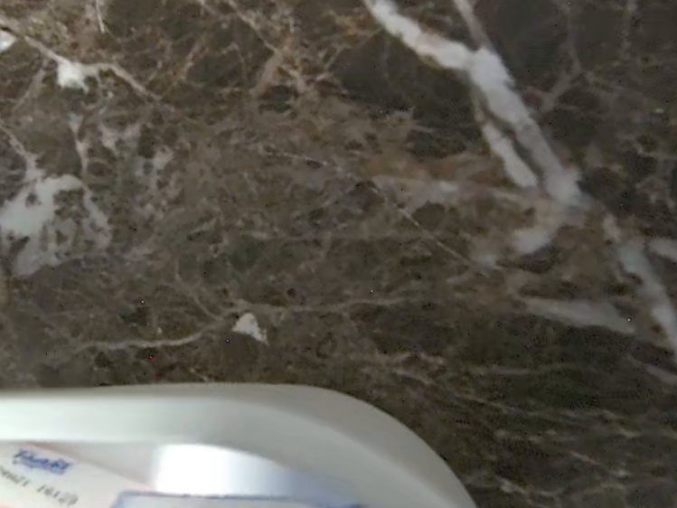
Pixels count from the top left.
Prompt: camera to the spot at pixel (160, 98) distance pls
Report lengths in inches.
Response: Roughly 5.6in from the viewpoint.

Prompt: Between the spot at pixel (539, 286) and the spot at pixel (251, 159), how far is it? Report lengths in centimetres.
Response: Somewhere around 6.7cm.

